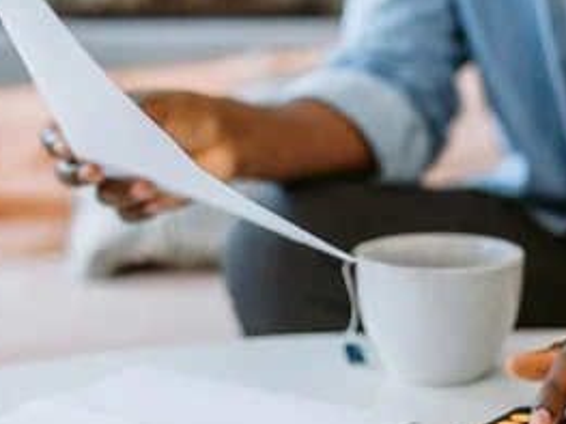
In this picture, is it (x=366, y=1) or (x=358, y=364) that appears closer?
(x=358, y=364)

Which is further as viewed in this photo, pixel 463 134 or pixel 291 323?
pixel 463 134

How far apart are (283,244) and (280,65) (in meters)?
0.90

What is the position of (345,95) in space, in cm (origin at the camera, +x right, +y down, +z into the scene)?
(5, -9, 111)

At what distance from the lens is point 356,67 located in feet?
3.85

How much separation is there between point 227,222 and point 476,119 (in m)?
0.48

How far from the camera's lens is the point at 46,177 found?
1.83 meters

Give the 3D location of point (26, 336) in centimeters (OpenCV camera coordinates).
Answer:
(-23, 11, 134)

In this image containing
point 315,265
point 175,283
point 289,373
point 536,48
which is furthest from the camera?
point 175,283

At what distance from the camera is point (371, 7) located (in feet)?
3.98

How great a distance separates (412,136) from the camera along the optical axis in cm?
114

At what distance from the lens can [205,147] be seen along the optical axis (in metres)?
0.97

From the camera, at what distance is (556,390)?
0.65 metres

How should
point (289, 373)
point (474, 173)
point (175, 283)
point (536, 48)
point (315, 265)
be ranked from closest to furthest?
1. point (289, 373)
2. point (315, 265)
3. point (536, 48)
4. point (175, 283)
5. point (474, 173)

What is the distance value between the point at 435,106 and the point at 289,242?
0.90 feet

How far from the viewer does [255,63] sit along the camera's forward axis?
187cm

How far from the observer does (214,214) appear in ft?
5.03

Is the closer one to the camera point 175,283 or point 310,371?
point 310,371

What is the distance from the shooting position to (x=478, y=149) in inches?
71.9

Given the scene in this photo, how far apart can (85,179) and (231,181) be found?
230mm

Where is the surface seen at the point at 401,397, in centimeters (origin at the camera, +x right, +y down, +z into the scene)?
(6, 9, 74)

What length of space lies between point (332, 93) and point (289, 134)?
0.09 m

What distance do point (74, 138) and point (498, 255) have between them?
0.77 ft
